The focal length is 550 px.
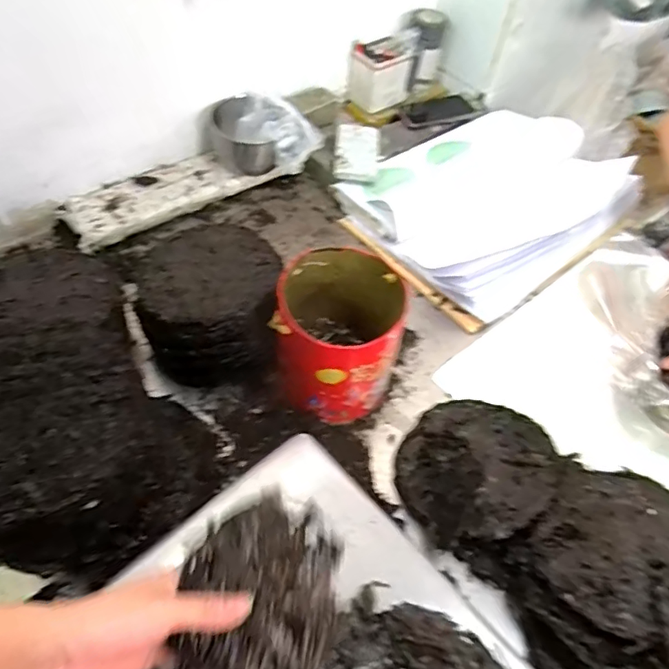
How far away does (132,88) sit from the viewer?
872mm

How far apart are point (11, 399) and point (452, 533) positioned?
48.5cm

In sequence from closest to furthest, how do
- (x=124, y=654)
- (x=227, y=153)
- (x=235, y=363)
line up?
(x=124, y=654)
(x=235, y=363)
(x=227, y=153)

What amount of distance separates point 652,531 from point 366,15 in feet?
3.63

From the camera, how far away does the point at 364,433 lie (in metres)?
0.77

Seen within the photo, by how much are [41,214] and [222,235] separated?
0.35m

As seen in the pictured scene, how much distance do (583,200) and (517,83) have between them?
0.44 m

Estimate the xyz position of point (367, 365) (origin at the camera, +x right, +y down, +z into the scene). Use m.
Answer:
(0.040, 0.038, 0.670)

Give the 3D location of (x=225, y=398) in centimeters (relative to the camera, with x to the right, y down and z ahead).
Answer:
(-15.6, 9.1, 78.2)

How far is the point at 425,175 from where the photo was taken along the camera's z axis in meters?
1.09

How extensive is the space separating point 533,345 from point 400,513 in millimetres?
386

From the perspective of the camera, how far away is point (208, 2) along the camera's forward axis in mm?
970

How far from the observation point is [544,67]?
1.32m

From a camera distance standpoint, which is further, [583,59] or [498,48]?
[583,59]

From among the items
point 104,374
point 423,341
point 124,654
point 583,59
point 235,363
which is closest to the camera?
point 124,654

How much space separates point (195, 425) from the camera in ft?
2.27

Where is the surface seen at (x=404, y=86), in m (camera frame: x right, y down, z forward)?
(0.151, -0.536, 1.183)

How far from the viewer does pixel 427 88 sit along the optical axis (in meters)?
1.25

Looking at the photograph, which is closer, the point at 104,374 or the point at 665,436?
the point at 104,374

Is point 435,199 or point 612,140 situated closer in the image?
point 435,199

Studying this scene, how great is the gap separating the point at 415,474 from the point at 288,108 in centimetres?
68.7

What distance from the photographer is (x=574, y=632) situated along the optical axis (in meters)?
0.58

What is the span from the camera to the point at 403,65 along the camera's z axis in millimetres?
1149
